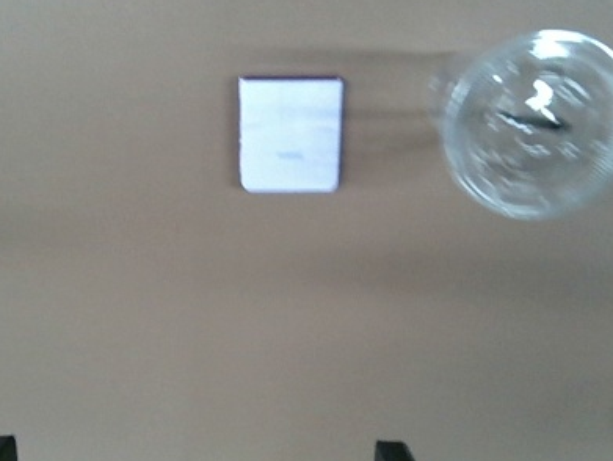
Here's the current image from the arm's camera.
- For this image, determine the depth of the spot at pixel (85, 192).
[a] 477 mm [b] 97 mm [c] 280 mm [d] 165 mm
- a
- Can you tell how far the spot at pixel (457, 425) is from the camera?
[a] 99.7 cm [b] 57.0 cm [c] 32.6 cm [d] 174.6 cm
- b
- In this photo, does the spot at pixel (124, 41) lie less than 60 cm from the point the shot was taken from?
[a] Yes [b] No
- a
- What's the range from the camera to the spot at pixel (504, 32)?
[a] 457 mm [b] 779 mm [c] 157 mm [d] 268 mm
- a
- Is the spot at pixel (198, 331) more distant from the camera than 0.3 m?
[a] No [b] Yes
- b
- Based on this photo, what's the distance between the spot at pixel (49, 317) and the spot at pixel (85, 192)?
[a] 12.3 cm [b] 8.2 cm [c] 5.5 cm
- a
